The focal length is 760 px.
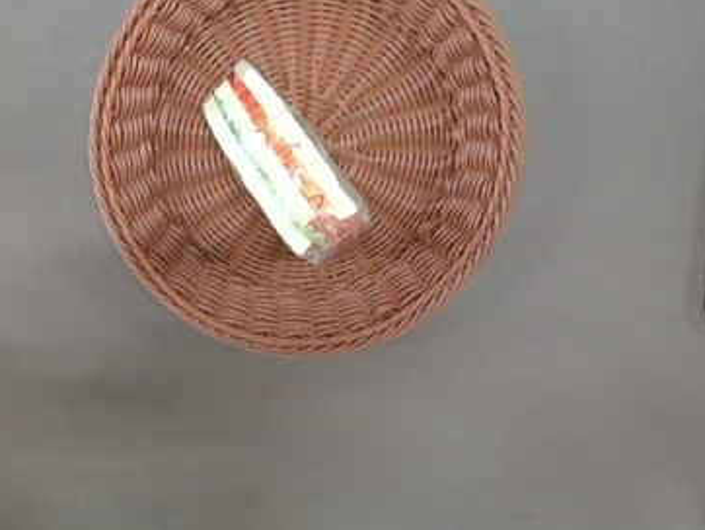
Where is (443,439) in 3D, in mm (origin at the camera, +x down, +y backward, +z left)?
(147, -644, -75)

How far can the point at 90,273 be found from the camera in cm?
57.9

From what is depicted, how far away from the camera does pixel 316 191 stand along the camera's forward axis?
461 mm

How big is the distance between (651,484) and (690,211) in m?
0.23

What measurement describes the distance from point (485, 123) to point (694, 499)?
0.39 metres

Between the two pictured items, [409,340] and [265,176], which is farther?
[409,340]

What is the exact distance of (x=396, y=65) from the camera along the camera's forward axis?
54.9 centimetres

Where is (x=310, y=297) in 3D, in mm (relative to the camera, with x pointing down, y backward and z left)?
(25, -582, 33)

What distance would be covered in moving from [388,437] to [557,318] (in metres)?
0.17

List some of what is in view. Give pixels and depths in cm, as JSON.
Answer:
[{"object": "basket", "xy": [148, 211], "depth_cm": 54.4}]

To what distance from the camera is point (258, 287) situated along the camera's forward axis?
57.9cm

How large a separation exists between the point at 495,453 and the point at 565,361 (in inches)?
3.80

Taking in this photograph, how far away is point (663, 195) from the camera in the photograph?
60.9 cm

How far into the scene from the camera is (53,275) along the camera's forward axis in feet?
1.89

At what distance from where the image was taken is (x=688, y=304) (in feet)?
2.08

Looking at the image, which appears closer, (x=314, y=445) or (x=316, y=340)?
(x=316, y=340)

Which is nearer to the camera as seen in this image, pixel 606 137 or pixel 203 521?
pixel 606 137

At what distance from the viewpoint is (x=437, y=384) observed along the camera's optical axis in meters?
0.63
